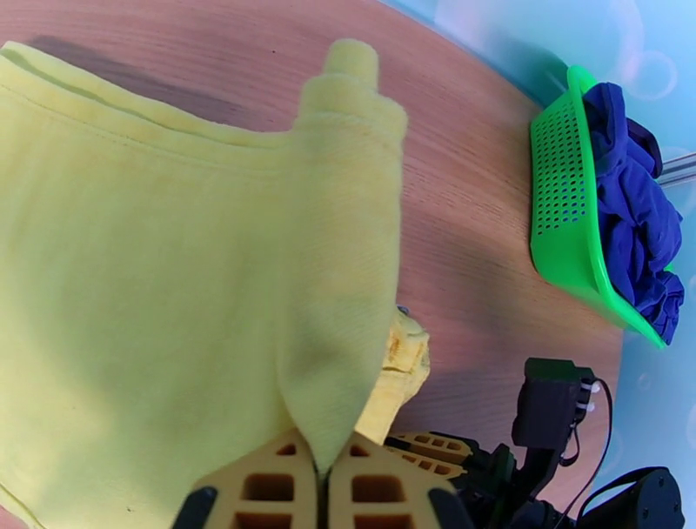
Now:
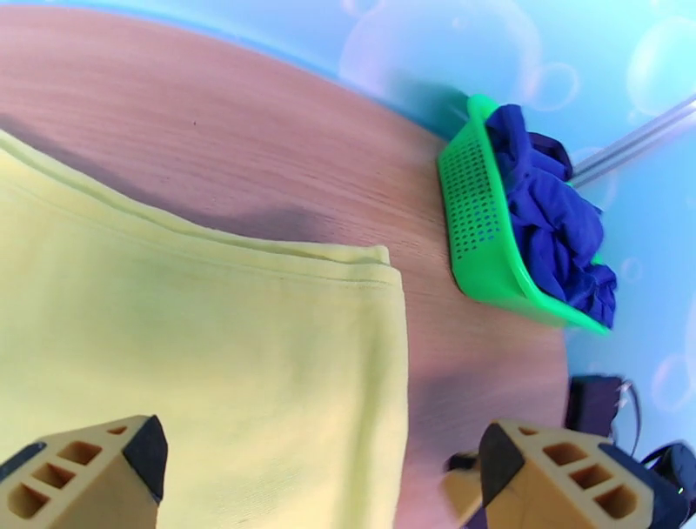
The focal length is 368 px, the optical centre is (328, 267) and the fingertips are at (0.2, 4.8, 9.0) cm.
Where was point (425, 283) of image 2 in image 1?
[501, 253]
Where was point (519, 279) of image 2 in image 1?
[595, 271]
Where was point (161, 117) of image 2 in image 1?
[237, 44]
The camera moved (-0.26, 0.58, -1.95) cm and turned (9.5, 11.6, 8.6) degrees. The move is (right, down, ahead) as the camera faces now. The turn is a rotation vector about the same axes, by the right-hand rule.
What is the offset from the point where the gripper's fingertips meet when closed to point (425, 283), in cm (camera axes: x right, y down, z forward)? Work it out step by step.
In image 1: (501, 253)
Lens distortion: too large to triangulate
Estimated depth: about 33.6 cm
Right of the camera: about 9.2 cm
Down from the camera: about 1.5 cm
From the fingertips = (right, down, depth) - fingertips = (9.2, 1.5, 33.6) - (0.2, 4.8, 9.0) = (9.0, -3.3, 24.6) cm
Between the fingers? no
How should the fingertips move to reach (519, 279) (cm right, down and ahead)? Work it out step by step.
In image 1: (595, 271)
Lens distortion: too large to triangulate
Estimated depth: about 29.1 cm
Right of the camera: about 17.0 cm
Down from the camera: about 1.1 cm
From the fingertips = (right, down, depth) - fingertips = (17.0, 1.1, 29.1) - (0.2, 4.8, 9.0) = (16.8, -3.7, 20.1) cm
Between the fingers? no
